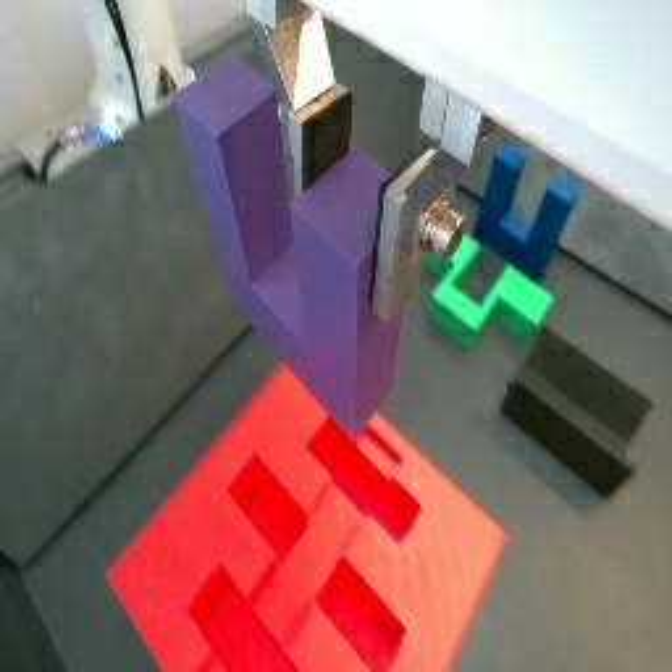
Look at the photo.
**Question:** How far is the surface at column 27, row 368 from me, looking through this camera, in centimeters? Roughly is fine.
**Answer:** I'd say 37cm.

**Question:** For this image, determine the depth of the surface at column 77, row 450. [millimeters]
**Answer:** Looks like 396mm.

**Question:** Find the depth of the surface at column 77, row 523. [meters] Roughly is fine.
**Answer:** It's about 0.39m away.

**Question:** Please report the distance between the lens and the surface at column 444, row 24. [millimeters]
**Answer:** The depth is 74mm.

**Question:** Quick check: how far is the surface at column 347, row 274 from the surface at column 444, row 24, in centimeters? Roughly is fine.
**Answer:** Estimated: 7cm.

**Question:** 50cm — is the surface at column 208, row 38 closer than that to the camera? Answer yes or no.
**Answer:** no

